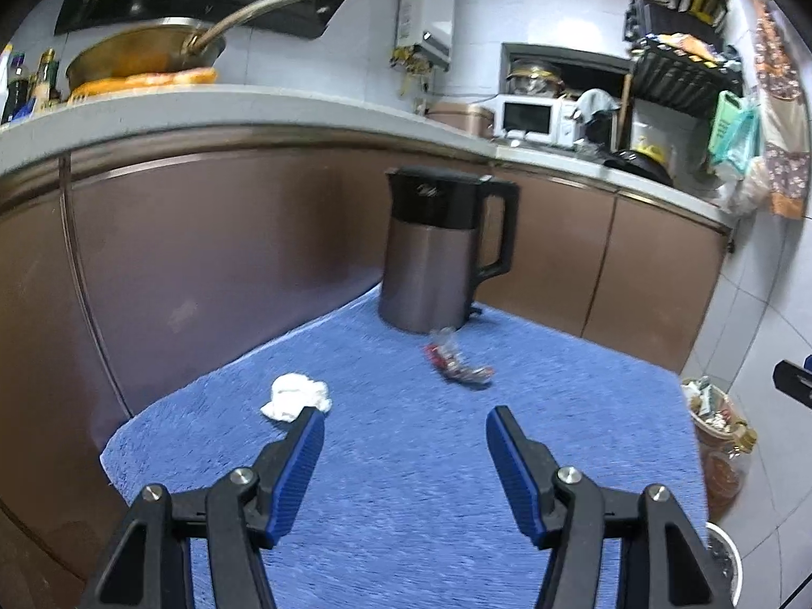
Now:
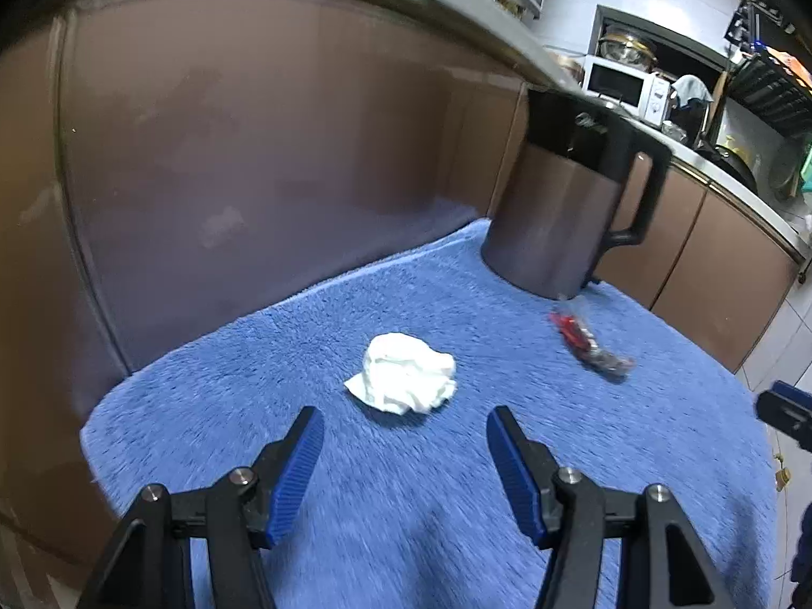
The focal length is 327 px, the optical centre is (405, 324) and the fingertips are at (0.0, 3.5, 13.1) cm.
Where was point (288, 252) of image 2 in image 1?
[226, 330]
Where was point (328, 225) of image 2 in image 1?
[251, 308]
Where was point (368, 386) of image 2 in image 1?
[273, 407]
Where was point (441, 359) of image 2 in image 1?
[316, 385]
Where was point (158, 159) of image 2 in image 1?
[136, 277]
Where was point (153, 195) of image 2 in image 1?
[137, 300]
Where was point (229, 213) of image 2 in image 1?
[187, 305]
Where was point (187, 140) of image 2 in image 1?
[151, 263]
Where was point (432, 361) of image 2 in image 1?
[311, 387]
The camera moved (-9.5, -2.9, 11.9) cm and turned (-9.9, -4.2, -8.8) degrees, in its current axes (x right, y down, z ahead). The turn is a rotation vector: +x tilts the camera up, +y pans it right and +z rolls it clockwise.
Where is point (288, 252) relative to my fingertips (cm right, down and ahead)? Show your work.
Match in image 1: (226, 330)
Lens distortion: too large to triangulate
Estimated depth: about 26.6 cm
Right of the camera: about -10.2 cm
Down from the camera: about -6.3 cm
From the fingertips = (right, down, depth) - fingertips = (-10.2, -6.3, 26.6) - (0.0, 3.5, 13.1) = (-10.2, -9.8, 13.5) cm
Between the fingers? no
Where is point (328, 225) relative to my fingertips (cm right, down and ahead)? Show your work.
Match in image 1: (251, 308)
Lens distortion: too large to triangulate
Estimated depth: about 28.4 cm
Right of the camera: about -7.1 cm
Down from the camera: about -9.2 cm
From the fingertips = (right, down, depth) - fingertips = (-7.1, -9.2, 28.4) - (0.0, 3.5, 13.1) = (-7.1, -12.7, 15.3) cm
Between the fingers? no
